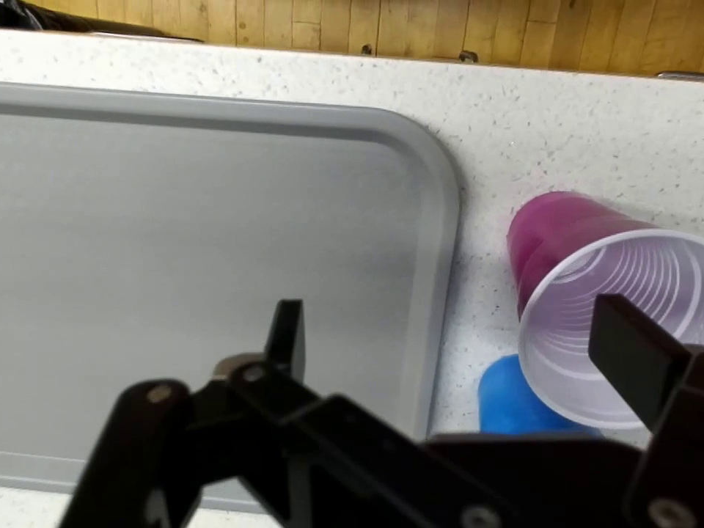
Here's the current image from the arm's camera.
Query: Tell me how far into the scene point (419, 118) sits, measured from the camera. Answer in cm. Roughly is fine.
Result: That's 30 cm.
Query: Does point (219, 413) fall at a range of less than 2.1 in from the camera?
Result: no
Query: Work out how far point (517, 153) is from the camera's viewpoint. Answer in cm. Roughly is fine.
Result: I'd say 31 cm.
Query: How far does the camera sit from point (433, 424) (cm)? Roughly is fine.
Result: 39 cm, roughly.
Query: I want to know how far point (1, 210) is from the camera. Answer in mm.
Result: It's 340 mm away.
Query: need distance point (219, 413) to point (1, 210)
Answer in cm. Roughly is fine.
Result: That's roughly 31 cm.
